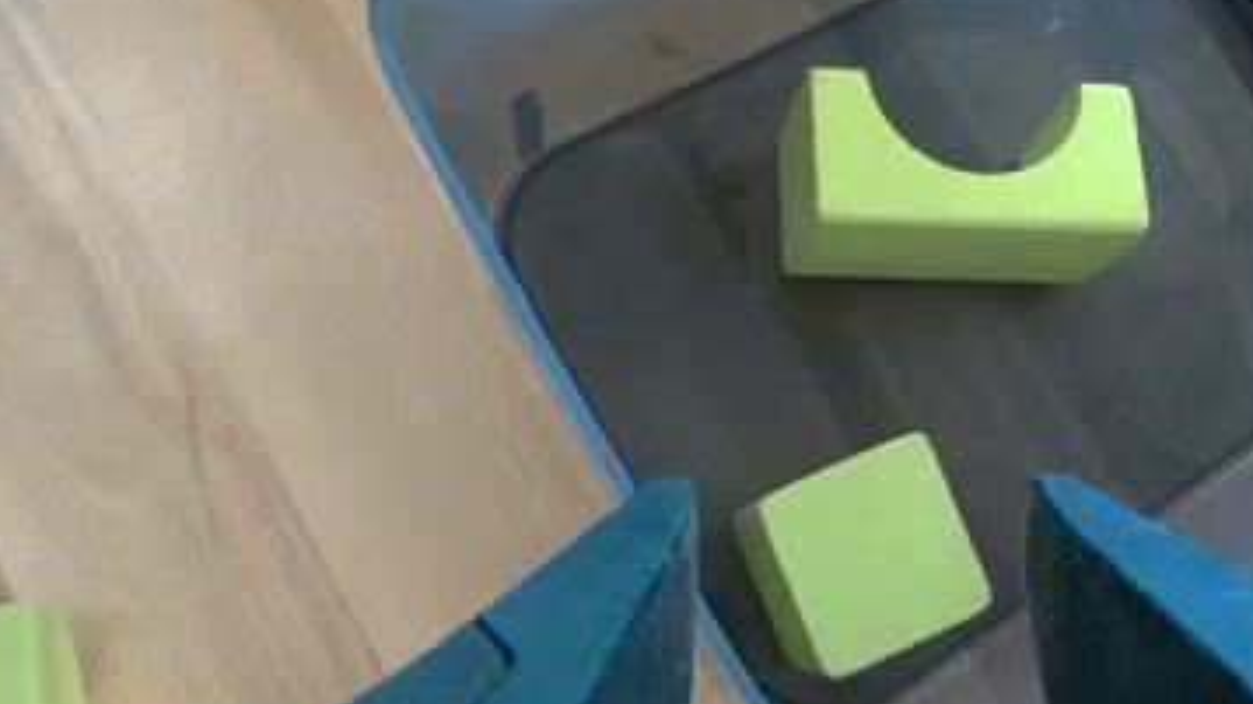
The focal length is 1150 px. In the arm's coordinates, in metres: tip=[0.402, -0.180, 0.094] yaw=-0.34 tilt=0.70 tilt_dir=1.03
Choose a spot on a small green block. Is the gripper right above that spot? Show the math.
Small green block: at (866, 569)
Spot straight below the gripper: (746, 605)
Gap right in the image ≈ 0.016 m
Gap up in the image ≈ 0.005 m
Image right, in the arm's axes = (cos(yaw), sin(yaw)) = (cos(-0.34), sin(-0.34)) = (0.943, -0.333)
Image up, in the arm's axes = (-sin(yaw), cos(yaw)) = (0.333, 0.943)
Move = gap right * image right + gap up * image up = 0.016 * (0.943, -0.333) + 0.005 * (0.333, 0.943) = (0.017, -0.001) m
Target = tip + move = (0.402, -0.180) + (0.017, -0.001) = (0.419, -0.181) m
Length of the move = sqrt(0.017^2 + (-0.001)^2) = 0.017 m
Lined up (within 0.02 m)? 0.017 < 0.02, so yes
